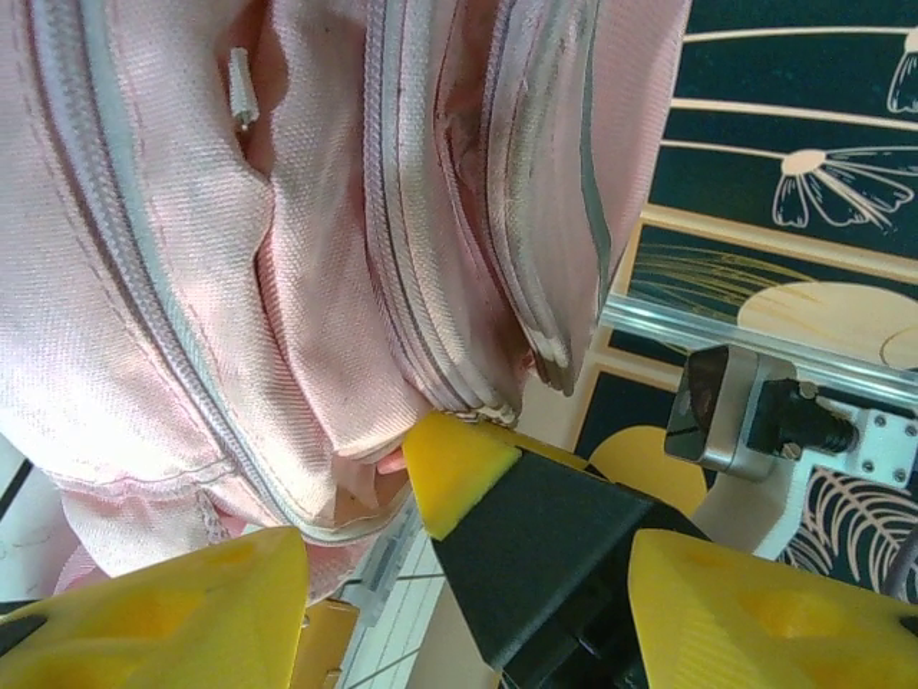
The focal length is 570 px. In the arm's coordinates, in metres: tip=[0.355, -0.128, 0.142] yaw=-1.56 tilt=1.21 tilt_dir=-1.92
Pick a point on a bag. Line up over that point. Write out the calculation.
Bag: pixel (198, 315)
Spot straight below the gripper: (99, 411)
Offset right in the picture ≈ 0.017 m
Offset up in the picture ≈ 0.019 m
Picture right, in the arm's axes = (cos(yaw), sin(yaw)) = (cos(-1.56), sin(-1.56)) = (0.011, -1.000)
Picture up, in the arm's axes = (-sin(yaw), cos(yaw)) = (1.000, 0.011)
Move = offset right × picture right + offset up × picture up = 0.017 × (0.011, -1.000) + 0.019 × (1.000, 0.011) = (0.019, -0.017) m
New position = tip + move = (0.355, -0.128) + (0.019, -0.017) = (0.374, -0.145) m
Distance to move = √(0.019² + (-0.017)²) = 0.025 m
Already lined up (within 0.02 m)? 0.025 ≥ 0.02, so no
